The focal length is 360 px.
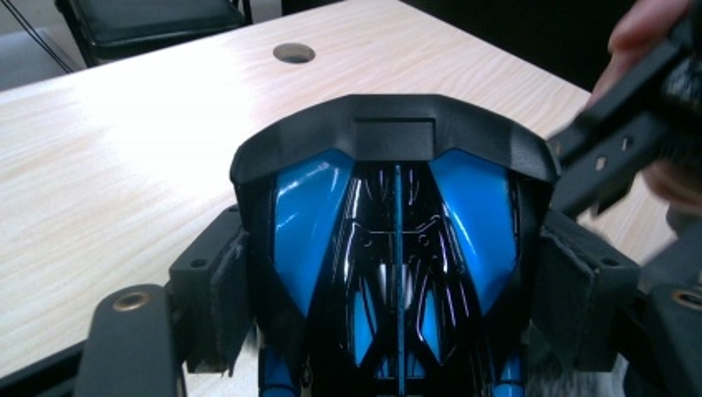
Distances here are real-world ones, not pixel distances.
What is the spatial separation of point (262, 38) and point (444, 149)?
1.389 ft

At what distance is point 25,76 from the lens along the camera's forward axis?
1037mm

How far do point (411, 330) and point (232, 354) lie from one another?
0.123 ft

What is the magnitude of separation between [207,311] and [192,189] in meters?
0.229

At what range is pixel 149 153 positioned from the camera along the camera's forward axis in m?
0.292

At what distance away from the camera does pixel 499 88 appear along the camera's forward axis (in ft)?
1.409

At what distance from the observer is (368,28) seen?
489mm

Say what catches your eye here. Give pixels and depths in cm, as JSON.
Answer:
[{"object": "blue toy car", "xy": [396, 248], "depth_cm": 7.6}]

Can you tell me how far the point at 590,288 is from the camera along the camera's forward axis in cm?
6.2

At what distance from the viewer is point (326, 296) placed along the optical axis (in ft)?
0.252

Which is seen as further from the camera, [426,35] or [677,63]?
[426,35]

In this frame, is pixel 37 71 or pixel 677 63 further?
pixel 37 71

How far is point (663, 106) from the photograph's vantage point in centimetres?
11.8

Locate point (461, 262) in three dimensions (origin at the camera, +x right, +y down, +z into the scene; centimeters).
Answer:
(2.3, 1.3, 7.6)

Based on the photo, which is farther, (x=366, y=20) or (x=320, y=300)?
(x=366, y=20)

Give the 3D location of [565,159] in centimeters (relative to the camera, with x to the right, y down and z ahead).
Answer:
(7.8, -1.4, 13.0)

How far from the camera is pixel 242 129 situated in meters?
0.324

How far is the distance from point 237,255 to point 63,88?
0.371 m
